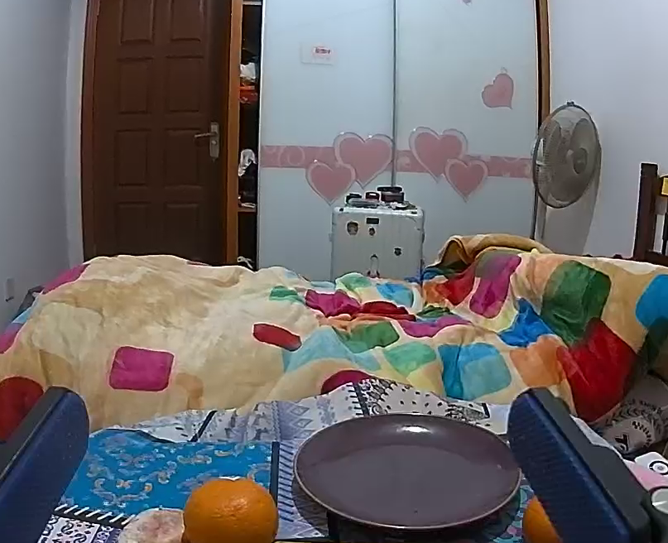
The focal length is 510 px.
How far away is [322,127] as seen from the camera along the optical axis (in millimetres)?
2242

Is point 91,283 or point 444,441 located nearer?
point 444,441

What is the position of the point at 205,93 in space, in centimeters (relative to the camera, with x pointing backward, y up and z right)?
(-265.4, 98.9, -70.9)

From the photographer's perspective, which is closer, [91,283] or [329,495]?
[329,495]

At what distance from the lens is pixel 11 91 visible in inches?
72.17

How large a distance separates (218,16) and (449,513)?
2.842 metres

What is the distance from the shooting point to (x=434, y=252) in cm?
235.5

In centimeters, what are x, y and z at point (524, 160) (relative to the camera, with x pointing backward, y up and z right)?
(-237.9, 54.0, 95.7)

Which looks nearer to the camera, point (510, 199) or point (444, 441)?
point (444, 441)

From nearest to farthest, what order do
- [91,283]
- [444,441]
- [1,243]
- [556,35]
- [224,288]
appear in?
[444,441], [91,283], [224,288], [1,243], [556,35]

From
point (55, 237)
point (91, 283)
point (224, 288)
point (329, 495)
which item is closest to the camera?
point (329, 495)

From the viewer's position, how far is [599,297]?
2.668 ft

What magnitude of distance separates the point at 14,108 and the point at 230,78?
102.3 centimetres

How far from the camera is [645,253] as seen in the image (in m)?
1.668

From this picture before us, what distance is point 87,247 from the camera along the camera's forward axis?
8.986 ft

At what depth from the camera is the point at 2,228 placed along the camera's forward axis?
187.0cm

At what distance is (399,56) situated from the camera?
220.6 centimetres

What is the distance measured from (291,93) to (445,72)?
0.739m

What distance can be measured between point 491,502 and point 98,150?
2.847m

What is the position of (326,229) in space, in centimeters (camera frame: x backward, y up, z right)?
(-231.6, 19.0, -3.3)

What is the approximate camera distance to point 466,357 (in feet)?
2.651

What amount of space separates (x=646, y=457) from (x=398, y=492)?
0.590 m

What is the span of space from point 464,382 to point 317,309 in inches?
17.73
